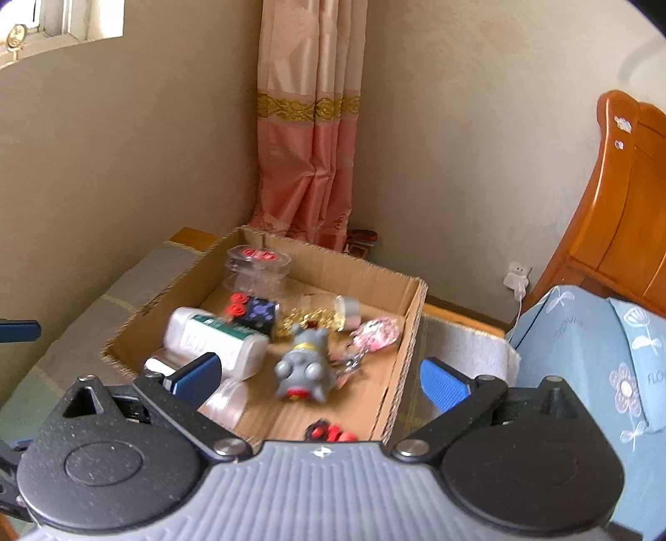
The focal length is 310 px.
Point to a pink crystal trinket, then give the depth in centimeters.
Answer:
(375, 333), 32.4 centimeters

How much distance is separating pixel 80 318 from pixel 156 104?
354mm

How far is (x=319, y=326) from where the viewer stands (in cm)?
32.3

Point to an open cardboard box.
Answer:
[410,333]

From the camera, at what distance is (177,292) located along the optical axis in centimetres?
31.1

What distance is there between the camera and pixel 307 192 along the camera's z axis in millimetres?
712

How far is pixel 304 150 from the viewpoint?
0.64m

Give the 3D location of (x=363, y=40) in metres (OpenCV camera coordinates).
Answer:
(0.096, -0.559, 0.543)

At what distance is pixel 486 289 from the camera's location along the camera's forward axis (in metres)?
1.03

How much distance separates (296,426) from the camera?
10.33 inches

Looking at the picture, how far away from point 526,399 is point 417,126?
0.91 metres

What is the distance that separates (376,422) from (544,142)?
35.30 inches

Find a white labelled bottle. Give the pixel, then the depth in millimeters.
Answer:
(217, 337), 251 millimeters

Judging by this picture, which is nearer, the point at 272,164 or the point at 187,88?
the point at 187,88

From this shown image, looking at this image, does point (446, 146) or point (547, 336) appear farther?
point (446, 146)

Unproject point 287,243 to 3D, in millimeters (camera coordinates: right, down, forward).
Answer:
(-42, -52, 385)

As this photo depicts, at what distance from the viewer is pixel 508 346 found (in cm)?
37.8

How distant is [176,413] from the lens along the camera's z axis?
6.7cm

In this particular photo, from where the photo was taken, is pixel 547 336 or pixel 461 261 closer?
pixel 547 336

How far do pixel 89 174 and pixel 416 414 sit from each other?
0.53 metres
